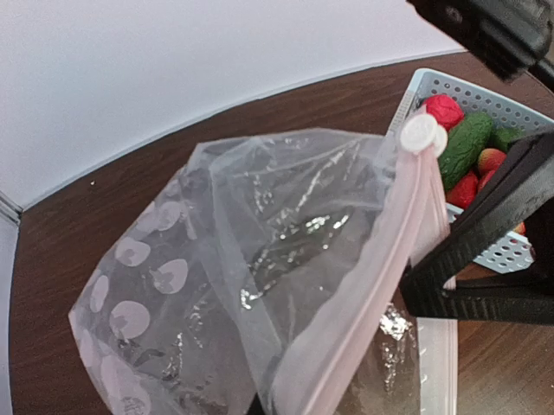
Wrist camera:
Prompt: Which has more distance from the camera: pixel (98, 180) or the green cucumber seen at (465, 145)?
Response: Pixel (98, 180) is further away.

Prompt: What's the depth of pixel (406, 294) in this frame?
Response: Its depth is about 93 millimetres.

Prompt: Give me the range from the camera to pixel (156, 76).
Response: 385 millimetres, roughly.

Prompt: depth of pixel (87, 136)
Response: Maybe 409 millimetres.

